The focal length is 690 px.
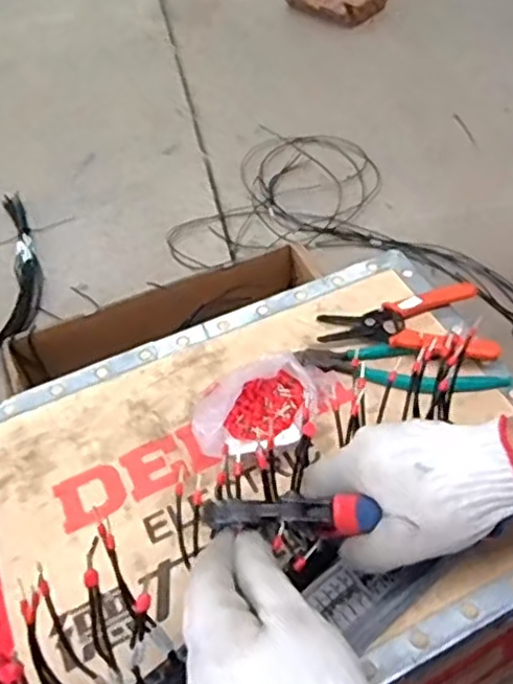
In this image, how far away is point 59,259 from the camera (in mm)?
1280

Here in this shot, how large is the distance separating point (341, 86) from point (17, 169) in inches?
31.30

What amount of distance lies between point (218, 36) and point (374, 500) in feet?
5.488

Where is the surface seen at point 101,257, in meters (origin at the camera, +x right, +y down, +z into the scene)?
(-0.284, -0.156, 1.283)

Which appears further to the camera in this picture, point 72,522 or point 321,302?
point 321,302

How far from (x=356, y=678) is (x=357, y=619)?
11.2cm

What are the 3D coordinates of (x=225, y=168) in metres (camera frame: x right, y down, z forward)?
(-0.066, -0.364, 1.440)

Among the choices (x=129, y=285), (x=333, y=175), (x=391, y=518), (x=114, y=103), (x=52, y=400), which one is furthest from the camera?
(x=114, y=103)

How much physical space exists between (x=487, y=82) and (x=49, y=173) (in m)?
1.066

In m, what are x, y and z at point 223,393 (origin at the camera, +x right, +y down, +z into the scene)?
(-0.024, 0.038, 0.521)

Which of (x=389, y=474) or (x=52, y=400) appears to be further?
(x=52, y=400)

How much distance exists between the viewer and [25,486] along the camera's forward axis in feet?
1.787

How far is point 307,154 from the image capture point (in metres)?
1.458

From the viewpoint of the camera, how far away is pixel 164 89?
1.653m

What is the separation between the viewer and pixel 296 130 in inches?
59.54

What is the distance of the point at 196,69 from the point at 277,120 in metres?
0.310

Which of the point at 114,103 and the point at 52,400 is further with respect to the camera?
the point at 114,103

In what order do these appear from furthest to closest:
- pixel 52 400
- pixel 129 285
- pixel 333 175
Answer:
1. pixel 333 175
2. pixel 129 285
3. pixel 52 400

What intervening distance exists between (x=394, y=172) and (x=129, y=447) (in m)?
1.044

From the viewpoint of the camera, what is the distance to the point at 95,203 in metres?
1.379

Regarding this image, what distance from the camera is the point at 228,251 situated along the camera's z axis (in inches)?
49.86

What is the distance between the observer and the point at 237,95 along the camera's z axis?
1607mm

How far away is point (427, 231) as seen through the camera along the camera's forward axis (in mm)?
1289
